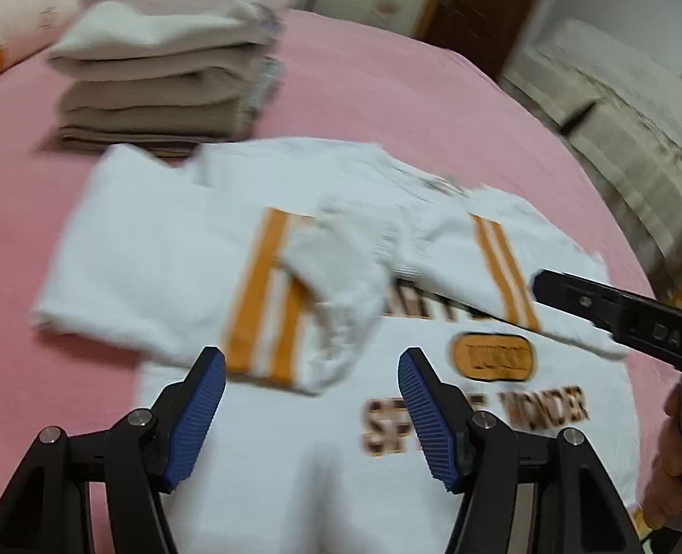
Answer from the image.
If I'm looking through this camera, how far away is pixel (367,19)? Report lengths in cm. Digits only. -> 164.6
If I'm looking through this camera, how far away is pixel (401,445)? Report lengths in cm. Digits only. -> 17.8
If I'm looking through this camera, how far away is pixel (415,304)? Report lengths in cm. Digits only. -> 24.4
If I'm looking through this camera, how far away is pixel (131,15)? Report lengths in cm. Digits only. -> 19.6
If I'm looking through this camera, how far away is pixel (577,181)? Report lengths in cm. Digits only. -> 61.4
